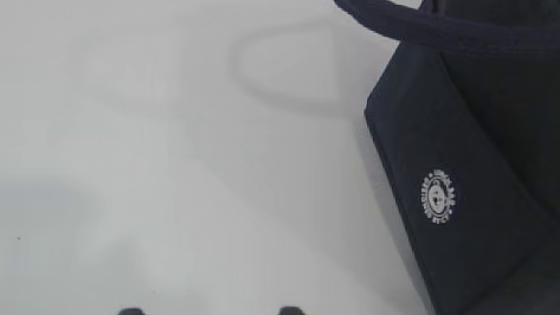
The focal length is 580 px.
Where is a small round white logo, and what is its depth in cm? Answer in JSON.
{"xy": [438, 192], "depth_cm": 27.8}
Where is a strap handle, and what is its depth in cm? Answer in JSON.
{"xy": [393, 20], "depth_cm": 22.9}
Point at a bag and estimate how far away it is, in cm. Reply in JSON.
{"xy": [472, 109], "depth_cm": 25.0}
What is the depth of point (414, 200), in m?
0.303
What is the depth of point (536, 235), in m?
0.216
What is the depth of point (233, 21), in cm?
45.0
